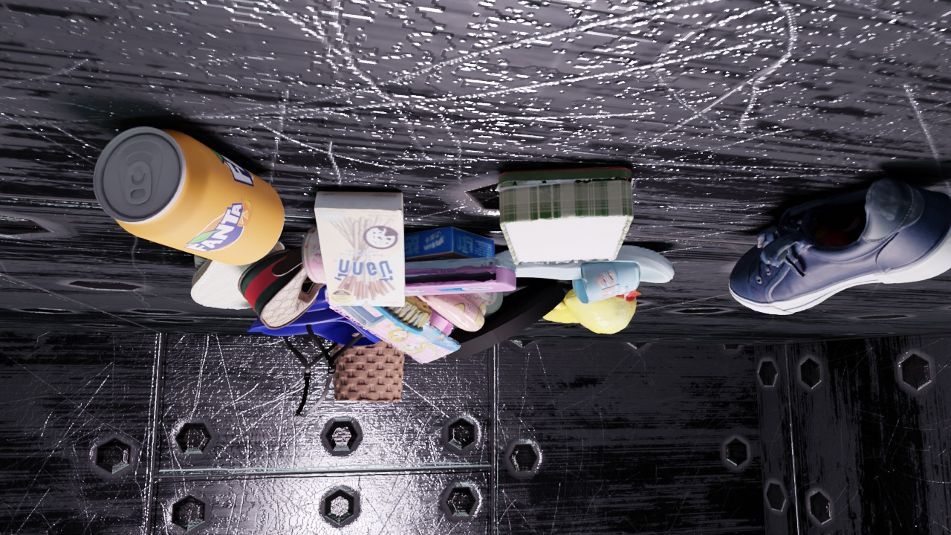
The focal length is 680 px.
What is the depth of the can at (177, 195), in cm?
52.1
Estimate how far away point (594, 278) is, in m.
0.877
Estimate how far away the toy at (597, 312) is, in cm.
122.4
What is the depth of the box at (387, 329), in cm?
101.8
